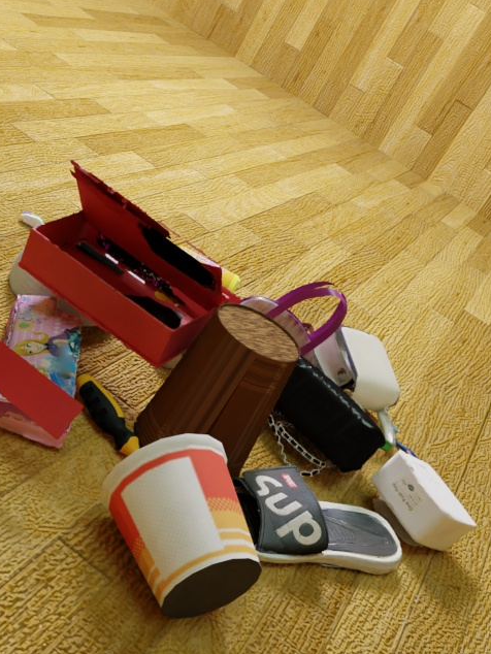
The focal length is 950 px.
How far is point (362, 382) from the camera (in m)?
1.273
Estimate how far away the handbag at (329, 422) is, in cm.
118.9
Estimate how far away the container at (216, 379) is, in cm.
102.5
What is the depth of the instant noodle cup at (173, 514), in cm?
85.0
